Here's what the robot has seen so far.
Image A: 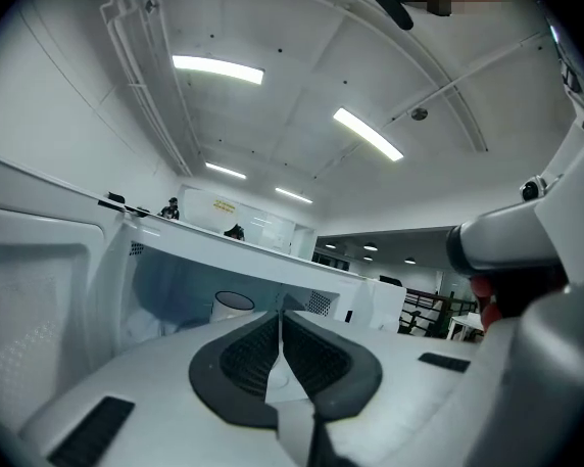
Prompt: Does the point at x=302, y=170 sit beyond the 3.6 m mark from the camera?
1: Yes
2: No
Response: 1

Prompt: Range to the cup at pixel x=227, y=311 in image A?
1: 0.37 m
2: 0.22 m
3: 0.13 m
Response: 2

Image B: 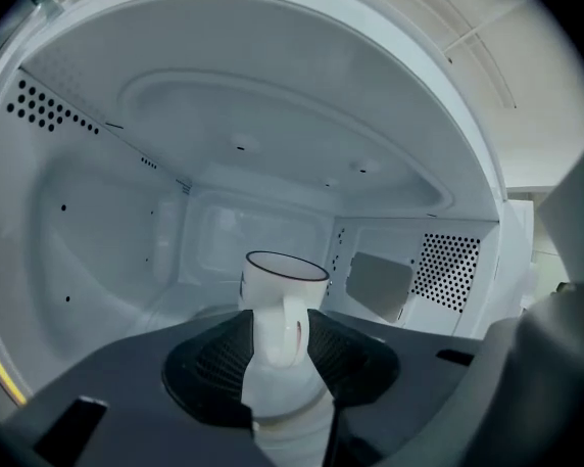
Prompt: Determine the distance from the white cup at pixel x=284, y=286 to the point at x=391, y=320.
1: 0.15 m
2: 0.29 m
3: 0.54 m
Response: 1

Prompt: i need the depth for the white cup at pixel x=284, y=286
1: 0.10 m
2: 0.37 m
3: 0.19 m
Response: 1

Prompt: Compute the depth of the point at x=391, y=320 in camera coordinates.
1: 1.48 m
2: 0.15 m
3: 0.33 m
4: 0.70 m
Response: 2

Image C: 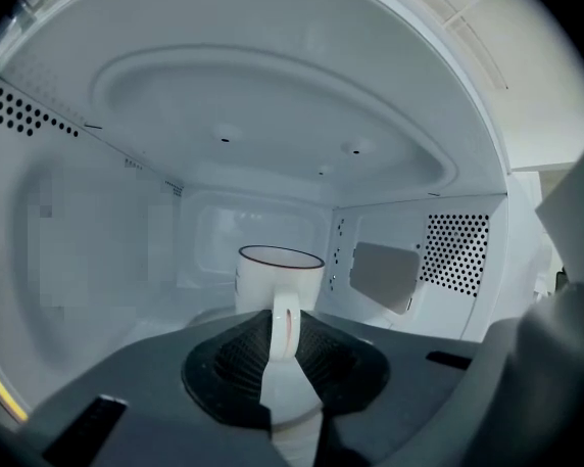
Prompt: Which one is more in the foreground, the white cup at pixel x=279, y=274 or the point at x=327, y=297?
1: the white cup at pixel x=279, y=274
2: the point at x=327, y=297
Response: 1

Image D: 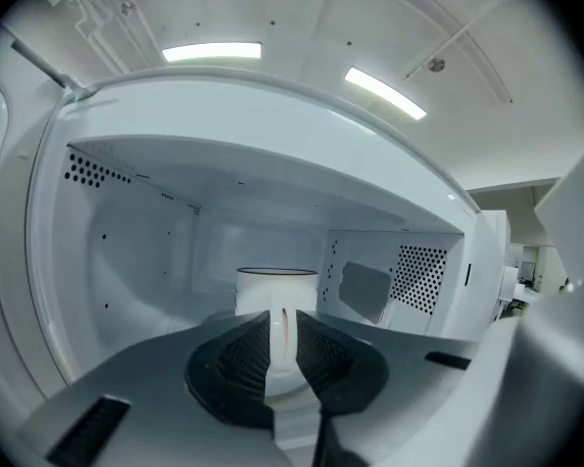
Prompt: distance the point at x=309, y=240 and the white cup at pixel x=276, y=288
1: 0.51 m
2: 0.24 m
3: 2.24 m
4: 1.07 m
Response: 2

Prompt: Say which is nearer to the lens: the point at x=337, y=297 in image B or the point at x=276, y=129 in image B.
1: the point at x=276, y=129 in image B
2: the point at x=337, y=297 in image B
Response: 1

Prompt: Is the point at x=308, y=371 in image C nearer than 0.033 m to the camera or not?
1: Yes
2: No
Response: 2

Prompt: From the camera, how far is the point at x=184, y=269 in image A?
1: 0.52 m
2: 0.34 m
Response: 2

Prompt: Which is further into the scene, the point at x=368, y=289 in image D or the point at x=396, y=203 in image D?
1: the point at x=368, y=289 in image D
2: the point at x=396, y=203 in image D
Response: 1

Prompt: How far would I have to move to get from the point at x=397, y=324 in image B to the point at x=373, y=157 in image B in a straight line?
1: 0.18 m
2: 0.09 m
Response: 1

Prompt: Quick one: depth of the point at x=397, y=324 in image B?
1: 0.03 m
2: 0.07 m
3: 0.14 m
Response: 3

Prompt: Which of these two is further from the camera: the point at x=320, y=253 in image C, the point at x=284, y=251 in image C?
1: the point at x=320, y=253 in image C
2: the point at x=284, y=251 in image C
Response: 1

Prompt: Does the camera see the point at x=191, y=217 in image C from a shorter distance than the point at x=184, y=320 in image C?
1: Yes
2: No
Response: 2

